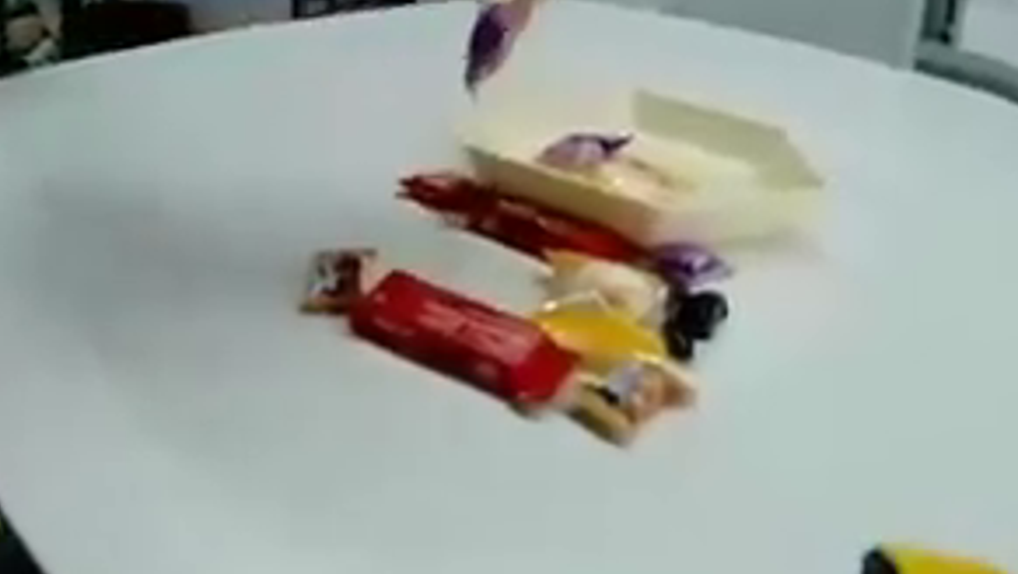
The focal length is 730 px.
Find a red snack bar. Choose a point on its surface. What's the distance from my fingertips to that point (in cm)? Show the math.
Where the fingertips would meet: at (491, 512), depth ≈ 12.8 cm
Red snack bar: at (435, 327), depth ≈ 25.7 cm
Ahead = object depth - fingertip depth = 25.7 - 12.8 = 12.9 cm
Right of the fingertips ≈ -1.0 cm
Down from the fingertips ≈ -1.5 cm
Total distance = √(ahead² + right² + down²) = √(12.9² + (-1.0)² + (-1.5)²) = 13.0 cm
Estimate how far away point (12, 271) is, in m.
0.300
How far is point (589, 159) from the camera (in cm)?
40.0
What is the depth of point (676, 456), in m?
0.213
